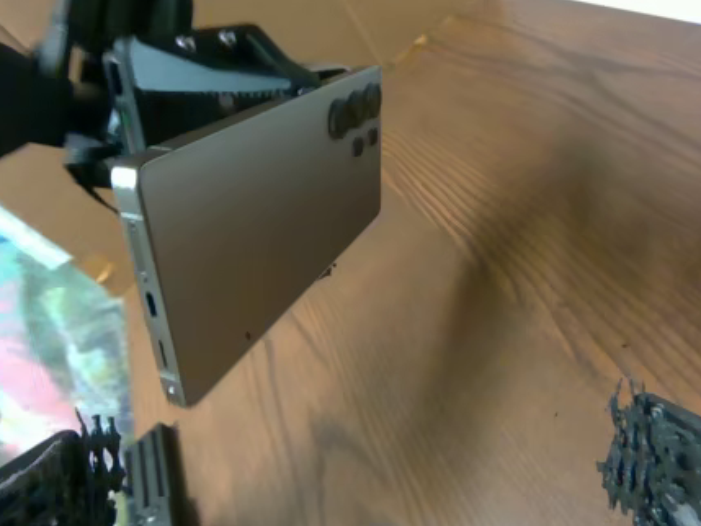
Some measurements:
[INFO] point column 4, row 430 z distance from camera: 96.5 cm
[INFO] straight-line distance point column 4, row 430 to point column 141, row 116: 99.7 cm
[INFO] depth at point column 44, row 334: 89.2 cm
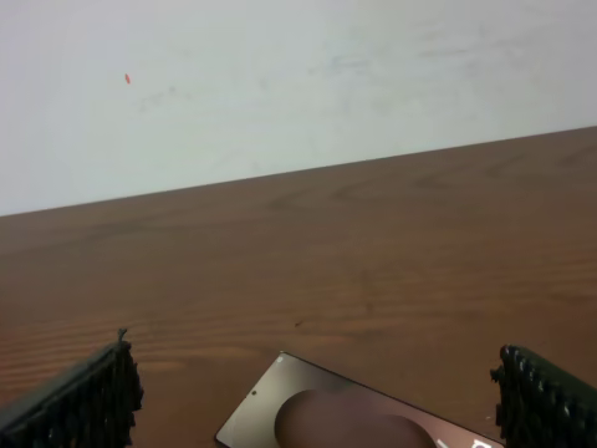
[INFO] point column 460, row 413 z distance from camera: 24.7 cm
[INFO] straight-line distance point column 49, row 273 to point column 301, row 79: 39.2 cm
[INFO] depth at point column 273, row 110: 57.8 cm
